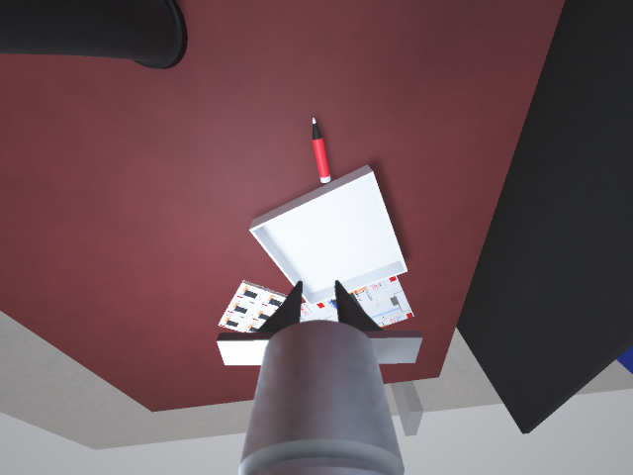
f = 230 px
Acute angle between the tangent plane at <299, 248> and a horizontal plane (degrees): 0 deg
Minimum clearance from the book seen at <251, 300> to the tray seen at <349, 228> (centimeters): 4.5cm
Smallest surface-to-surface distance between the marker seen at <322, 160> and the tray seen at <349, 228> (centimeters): 0.7cm
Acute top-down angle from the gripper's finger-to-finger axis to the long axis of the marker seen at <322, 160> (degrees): 79 deg
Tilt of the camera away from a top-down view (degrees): 35 deg
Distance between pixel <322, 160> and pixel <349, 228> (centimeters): 15.2cm
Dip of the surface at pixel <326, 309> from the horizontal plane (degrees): 0 deg
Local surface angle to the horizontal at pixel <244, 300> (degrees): 0 deg
